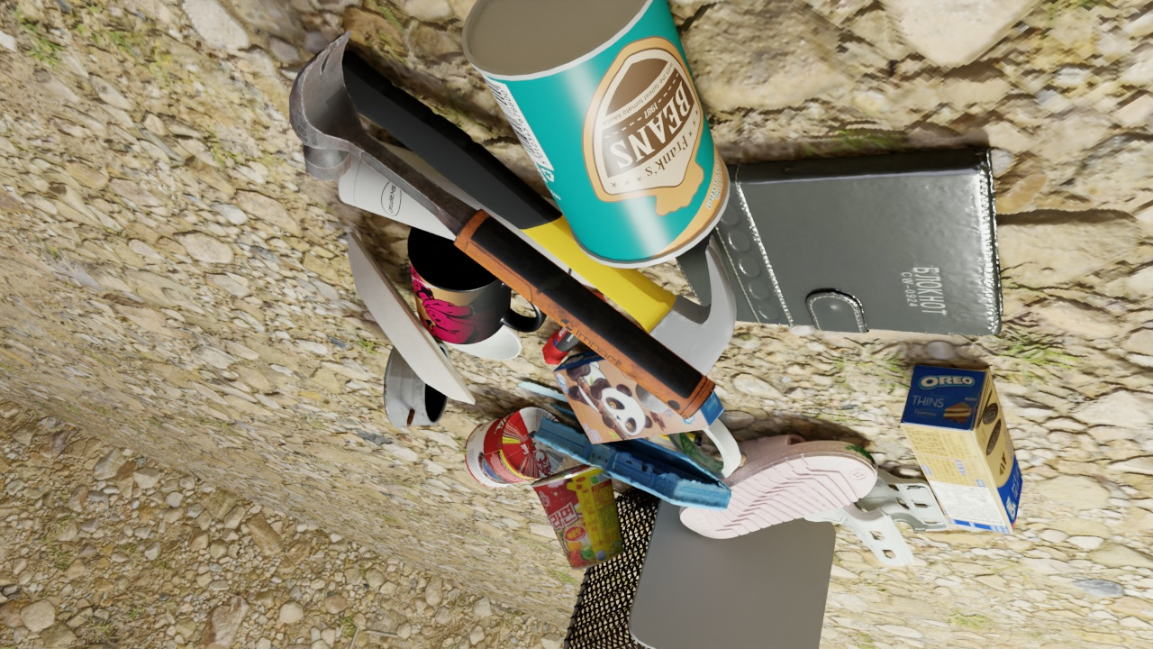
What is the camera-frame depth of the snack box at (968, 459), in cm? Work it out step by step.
Edges: (936, 366), (985, 530)
Actual size parallel to the image plane ≈ 14.3 cm
Size in pixels = √((985 - 936)² + (530 - 366)²) = 171 px
Focal length ≈ 830 px
Distance from the camera = focal length × actual size / size in pixels = 830 × 14.3 / 171 = 69.4 cm
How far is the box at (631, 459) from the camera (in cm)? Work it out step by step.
Edges: (541, 420), (728, 501)
Actual size parallel to the image plane ≈ 22.1 cm
Size in pixels = √((728 - 541)² + (501 - 420)²) = 204 px
Distance from the camera = focal length × actual size / size in pixels = 830 × 22.1 / 204 = 89.9 cm
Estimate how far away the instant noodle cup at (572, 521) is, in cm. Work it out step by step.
Edges: (574, 467), (610, 558)
Actual size parallel to the image plane ≈ 11.7 cm
Size in pixels = √((610 - 574)² + (558 - 467)²) = 98 px
Distance from the camera = focal length × actual size / size in pixels = 830 × 11.7 / 98 = 99.1 cm
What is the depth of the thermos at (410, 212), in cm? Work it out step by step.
Edges: (339, 197), (590, 282)
Actual size parallel to the image plane ≈ 19.6 cm
Size in pixels = √((590 - 339)² + (282 - 197)²) = 265 px
Distance from the camera = focal length × actual size / size in pixels = 830 × 19.6 / 265 = 61.4 cm
